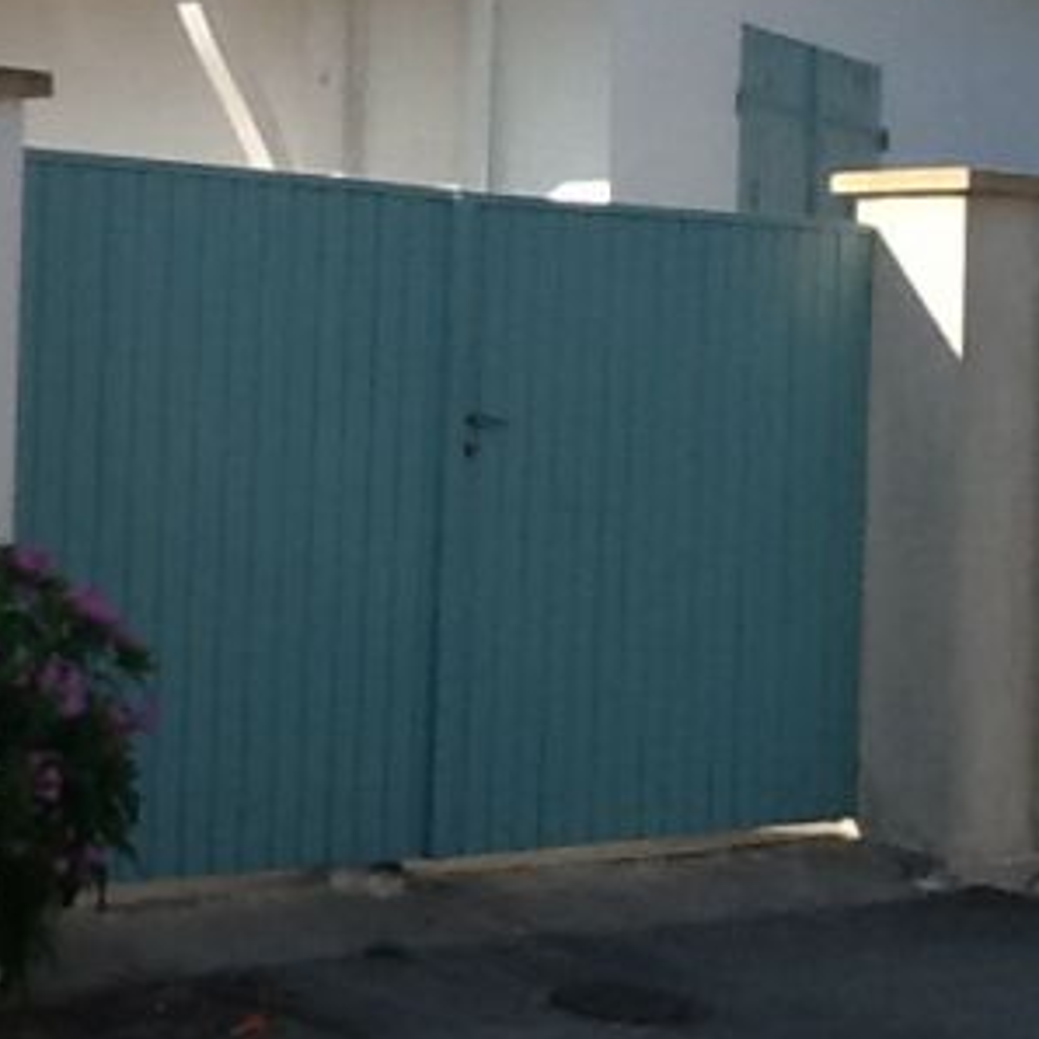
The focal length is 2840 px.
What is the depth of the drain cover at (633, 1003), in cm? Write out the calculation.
Edges: (548, 995), (699, 1016)
Actual size ~ 38.3 cm
Size in the image = sqrt((699 - 548)**2 + (1016 - 995)**2) = 152 px
Distance = focal length * actual size / size in the image = 2840 * 38.3 / 152 = 715.6 cm
